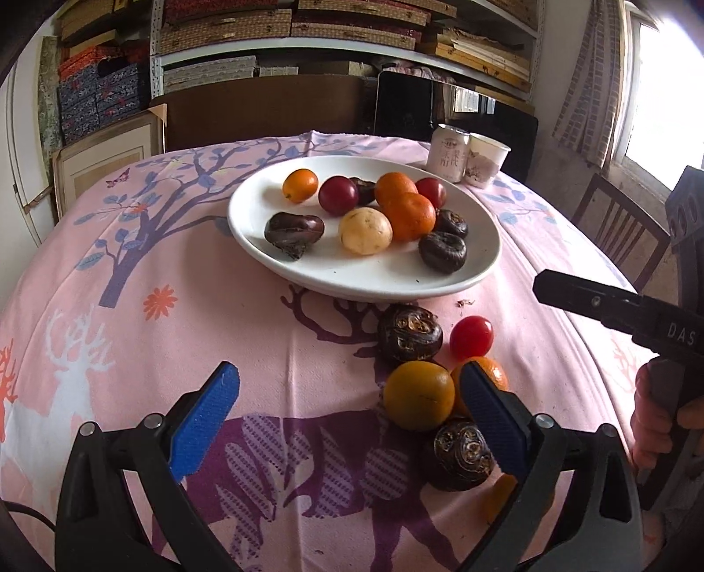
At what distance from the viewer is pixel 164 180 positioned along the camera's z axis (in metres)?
0.324

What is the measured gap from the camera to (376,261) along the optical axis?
21.7 centimetres

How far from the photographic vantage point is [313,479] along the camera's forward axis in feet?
0.354

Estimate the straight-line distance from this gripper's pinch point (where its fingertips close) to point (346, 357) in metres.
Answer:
0.030

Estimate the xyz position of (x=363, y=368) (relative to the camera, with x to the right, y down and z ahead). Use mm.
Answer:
(9, 47, 156)

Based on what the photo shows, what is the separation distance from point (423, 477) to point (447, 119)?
1.275 m

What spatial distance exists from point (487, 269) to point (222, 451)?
8.05 inches

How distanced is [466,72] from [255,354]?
1457mm

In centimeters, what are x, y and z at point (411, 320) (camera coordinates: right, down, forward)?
(3.8, 1.9, 16.0)

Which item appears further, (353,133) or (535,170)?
(535,170)

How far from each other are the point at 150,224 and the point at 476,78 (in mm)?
1462

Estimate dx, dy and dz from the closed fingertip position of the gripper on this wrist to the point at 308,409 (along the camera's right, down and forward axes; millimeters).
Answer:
(-21, 30, 4)

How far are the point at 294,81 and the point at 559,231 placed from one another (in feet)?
3.392

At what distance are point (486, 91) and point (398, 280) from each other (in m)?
1.366

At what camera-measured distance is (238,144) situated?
0.432 meters

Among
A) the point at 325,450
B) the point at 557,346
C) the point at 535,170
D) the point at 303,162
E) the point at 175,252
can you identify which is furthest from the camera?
the point at 535,170

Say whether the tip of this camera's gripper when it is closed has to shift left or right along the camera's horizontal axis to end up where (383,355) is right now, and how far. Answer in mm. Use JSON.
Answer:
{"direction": "right", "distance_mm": 21}

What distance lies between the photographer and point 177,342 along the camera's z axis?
15.1cm

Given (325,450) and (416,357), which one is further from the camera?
(416,357)

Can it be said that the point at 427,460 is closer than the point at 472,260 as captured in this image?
Yes

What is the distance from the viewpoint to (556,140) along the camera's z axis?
3.181 feet

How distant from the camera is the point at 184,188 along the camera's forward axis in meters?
0.302

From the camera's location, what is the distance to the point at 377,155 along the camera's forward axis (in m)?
0.445

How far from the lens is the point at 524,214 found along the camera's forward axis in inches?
13.26

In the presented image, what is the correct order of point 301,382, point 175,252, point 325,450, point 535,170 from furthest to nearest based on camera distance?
point 535,170, point 175,252, point 301,382, point 325,450

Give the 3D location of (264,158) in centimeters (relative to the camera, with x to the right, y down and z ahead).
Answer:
(-13.5, -21.2, 38.6)

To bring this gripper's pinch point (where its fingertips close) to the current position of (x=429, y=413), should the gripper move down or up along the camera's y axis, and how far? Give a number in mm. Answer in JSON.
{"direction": "down", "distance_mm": 25}
